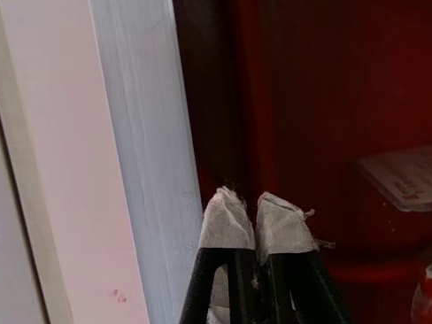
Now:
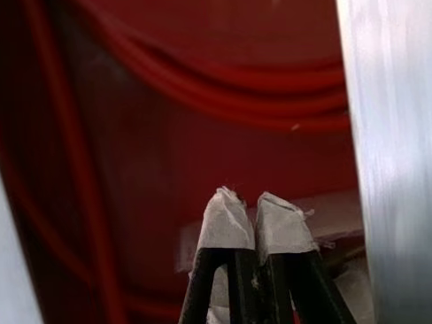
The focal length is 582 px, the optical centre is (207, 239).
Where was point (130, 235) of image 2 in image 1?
[288, 168]
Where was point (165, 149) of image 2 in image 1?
[352, 51]
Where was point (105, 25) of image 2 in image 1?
out of view
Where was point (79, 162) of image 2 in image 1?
[248, 53]
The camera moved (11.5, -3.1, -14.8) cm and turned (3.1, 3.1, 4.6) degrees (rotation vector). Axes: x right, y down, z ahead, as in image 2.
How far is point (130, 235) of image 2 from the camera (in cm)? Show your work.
Same point in image 1: (288, 168)
Lens distortion: small
Without the rotation = (288, 168) rotated by (-3.1, -3.1, -4.6) degrees = (251, 195)
Disparity in x = 251 - 130 = 121 px
Pixels from centre = 251 - 207 = 44 px
Depth = (focal length * move right - pixels from centre * move ahead) / disparity = (582 * 11.5 - 44 * (-14.8)) / 121 = (6693 - (-651.2)) / 121 = 7344.2 / 121 = 60.7 cm
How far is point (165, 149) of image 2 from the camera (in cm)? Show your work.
Same point in image 1: (352, 51)
Lens distortion: small
Without the rotation = (352, 51) rotated by (-3.1, -3.1, -4.6) degrees = (303, 78)
Disparity in x = 303 - 165 = 138 px
Pixels from centre = 303 - 207 = 96 px
Depth = (focal length * move right - pixels from centre * move ahead) / disparity = (582 * 11.5 - 96 * (-14.8)) / 138 = (6693 - (-1420.8)) / 138 = 8113.8 / 138 = 58.8 cm
